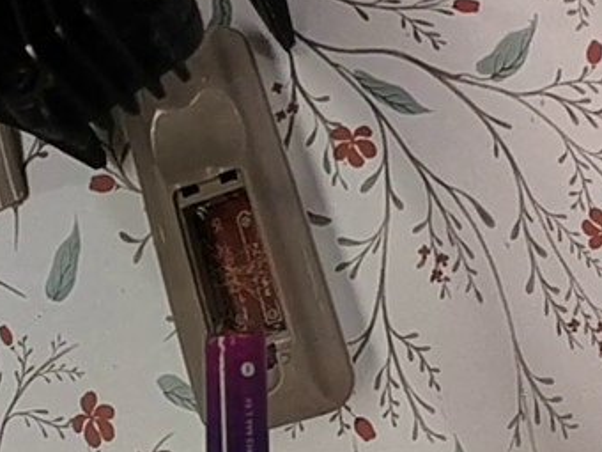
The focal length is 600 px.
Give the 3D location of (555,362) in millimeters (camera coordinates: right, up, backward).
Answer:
(82, -43, -179)

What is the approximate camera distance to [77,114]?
16.8cm

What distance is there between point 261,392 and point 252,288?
0.308 feet

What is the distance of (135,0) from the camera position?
14.3 centimetres

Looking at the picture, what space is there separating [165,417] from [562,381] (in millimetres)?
131

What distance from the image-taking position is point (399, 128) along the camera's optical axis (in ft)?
0.653

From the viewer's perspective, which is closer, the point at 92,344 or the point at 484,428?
the point at 484,428

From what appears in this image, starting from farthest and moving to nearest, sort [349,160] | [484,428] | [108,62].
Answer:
[349,160] > [484,428] > [108,62]

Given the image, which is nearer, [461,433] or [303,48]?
[461,433]

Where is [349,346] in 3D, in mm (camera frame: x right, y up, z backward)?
(16, -38, -190)

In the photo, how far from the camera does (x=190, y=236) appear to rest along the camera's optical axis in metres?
0.184

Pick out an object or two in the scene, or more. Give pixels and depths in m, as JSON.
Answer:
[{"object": "battery", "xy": [236, 436], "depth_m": 0.088}]

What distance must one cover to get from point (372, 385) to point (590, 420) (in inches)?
2.88

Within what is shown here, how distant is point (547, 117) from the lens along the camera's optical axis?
19.2cm

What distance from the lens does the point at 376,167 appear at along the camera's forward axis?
19.8 cm

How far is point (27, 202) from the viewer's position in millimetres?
217

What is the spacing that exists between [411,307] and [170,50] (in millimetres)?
106

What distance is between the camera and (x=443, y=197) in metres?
0.193
